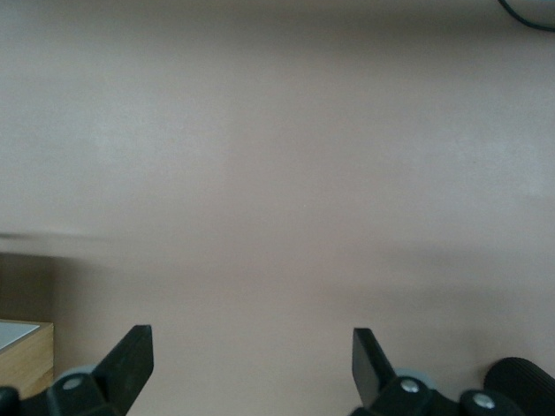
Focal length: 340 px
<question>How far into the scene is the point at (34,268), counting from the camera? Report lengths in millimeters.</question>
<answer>Approximately 550 mm.</answer>
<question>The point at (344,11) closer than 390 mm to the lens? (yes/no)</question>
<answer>no</answer>
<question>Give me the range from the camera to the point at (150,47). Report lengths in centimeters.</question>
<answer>Approximately 51.9 cm.</answer>
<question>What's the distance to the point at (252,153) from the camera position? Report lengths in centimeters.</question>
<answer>The depth is 52.7 cm.</answer>
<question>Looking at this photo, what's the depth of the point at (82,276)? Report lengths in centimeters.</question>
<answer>The camera is 54.9 cm from the point at (82,276).</answer>
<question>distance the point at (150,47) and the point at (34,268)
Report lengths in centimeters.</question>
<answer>Around 40.0 cm.</answer>
